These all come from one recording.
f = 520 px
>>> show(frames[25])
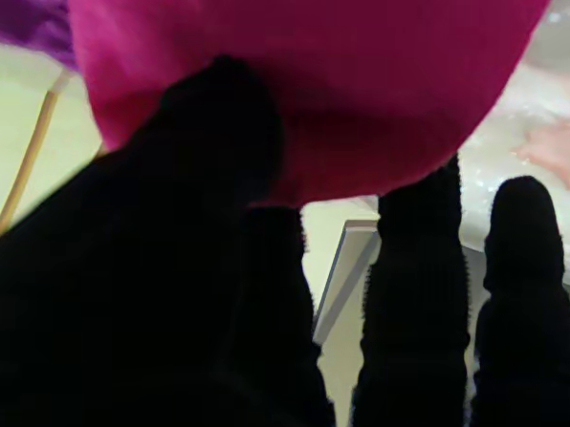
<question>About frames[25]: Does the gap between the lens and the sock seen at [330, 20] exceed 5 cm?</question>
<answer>Yes</answer>
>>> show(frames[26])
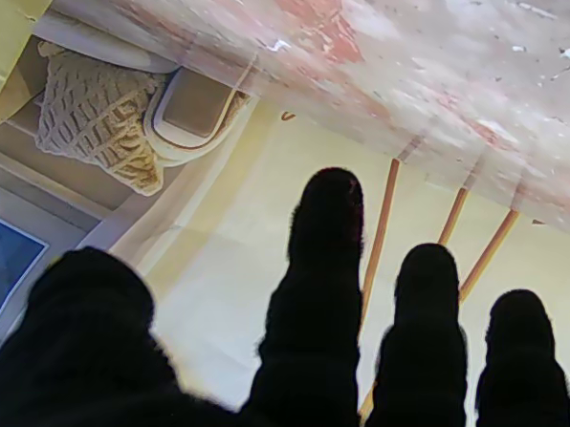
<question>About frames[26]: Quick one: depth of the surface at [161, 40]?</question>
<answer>67.9 cm</answer>
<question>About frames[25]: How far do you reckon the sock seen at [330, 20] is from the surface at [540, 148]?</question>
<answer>13.2 cm</answer>
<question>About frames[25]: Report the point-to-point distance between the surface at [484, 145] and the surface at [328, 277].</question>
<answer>32.3 cm</answer>
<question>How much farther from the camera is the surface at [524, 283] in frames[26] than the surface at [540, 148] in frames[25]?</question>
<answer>34.7 cm</answer>
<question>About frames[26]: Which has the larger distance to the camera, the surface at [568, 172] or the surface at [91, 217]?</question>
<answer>The surface at [91, 217]</answer>
